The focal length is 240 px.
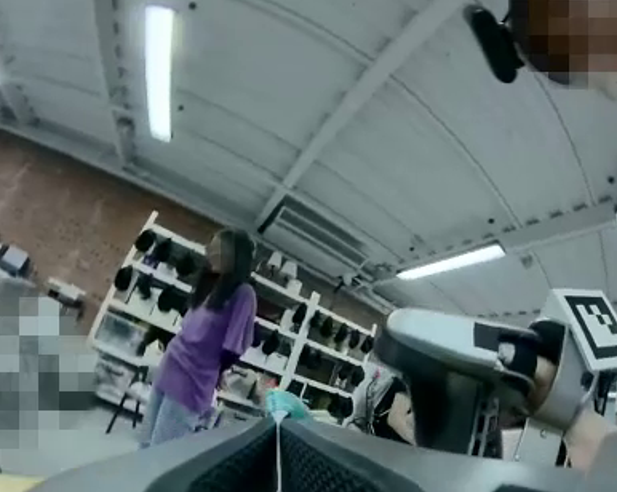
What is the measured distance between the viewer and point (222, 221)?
323.4 centimetres

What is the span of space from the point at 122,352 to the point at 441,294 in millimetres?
4379

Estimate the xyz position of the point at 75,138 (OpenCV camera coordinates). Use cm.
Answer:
(-322.7, -179.5, 258.4)

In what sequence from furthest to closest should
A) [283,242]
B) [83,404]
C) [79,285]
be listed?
[283,242] → [79,285] → [83,404]

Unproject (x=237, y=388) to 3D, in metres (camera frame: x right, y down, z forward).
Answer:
(-0.691, 1.402, 2.042)

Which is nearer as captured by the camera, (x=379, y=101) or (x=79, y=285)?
(x=379, y=101)

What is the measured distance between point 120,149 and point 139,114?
58.8cm

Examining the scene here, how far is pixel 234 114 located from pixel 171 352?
7.003 ft

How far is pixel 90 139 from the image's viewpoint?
2683 mm

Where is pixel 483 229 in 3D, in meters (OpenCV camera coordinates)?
(1.818, -0.245, 2.347)

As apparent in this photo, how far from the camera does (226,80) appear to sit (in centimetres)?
185.8

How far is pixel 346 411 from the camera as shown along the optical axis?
2465 mm

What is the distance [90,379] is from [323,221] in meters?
2.908

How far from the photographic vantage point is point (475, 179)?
1960mm

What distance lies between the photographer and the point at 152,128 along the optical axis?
1913 mm

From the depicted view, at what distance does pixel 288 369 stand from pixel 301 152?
2.233 m

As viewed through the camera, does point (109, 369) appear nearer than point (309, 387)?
Yes

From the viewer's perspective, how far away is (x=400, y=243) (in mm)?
3099

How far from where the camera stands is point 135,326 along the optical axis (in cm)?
178.6

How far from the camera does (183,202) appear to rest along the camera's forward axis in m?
3.069

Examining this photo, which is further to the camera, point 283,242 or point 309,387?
point 283,242

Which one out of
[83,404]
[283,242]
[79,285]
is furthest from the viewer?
[283,242]

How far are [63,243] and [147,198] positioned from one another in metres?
1.238
